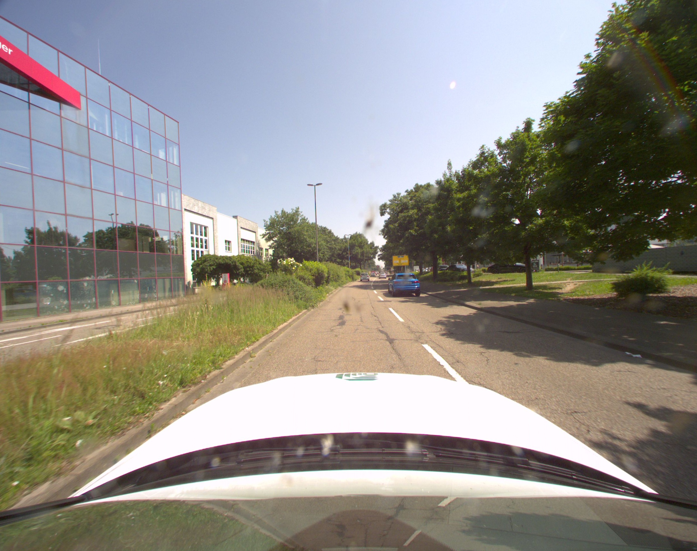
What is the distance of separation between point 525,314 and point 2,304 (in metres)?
27.1

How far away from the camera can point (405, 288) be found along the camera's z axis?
16.1m

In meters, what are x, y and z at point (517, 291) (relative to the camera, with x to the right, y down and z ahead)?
(8.95, 0.93, 14.24)

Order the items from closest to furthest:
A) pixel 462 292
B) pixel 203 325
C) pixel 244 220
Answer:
pixel 203 325, pixel 462 292, pixel 244 220

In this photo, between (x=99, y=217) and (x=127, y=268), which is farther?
(x=127, y=268)

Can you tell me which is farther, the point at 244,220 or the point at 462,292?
the point at 244,220

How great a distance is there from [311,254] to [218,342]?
54.8 metres

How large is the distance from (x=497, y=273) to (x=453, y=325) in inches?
915

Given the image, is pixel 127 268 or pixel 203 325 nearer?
pixel 203 325

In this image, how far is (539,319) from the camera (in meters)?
7.35

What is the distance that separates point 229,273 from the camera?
3744 cm

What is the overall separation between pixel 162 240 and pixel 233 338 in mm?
27597

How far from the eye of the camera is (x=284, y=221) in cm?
5353

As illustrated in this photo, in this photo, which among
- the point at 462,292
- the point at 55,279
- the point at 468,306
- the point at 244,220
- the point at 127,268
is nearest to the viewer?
the point at 468,306

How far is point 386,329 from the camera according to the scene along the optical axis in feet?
23.1

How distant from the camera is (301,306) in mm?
10304

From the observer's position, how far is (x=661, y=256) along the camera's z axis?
51.8 ft

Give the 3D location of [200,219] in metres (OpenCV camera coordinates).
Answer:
(-23.58, -8.24, 40.18)

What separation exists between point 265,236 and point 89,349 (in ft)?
178

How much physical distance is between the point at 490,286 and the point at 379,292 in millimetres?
7917

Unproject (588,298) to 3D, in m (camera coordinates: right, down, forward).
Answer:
(9.21, 0.95, 10.23)

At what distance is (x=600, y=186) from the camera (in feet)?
25.5

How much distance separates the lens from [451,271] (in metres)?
33.5
